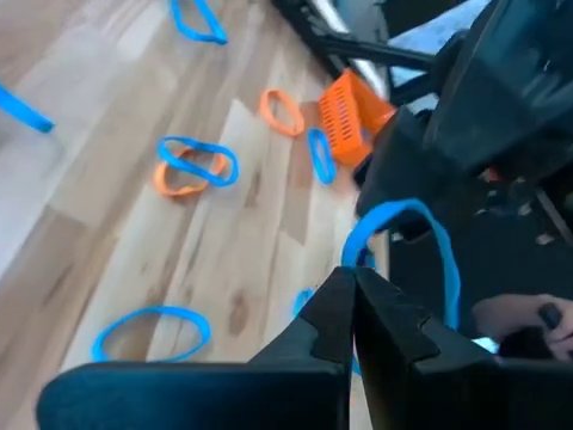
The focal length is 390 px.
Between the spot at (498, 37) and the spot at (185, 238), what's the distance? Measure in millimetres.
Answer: 236mm
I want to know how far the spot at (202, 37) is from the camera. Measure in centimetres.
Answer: 36.2cm
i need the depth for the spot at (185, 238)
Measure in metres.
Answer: 0.291m
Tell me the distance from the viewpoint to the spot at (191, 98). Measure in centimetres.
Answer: 33.9cm
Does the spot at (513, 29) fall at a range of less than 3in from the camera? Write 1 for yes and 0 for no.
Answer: 0
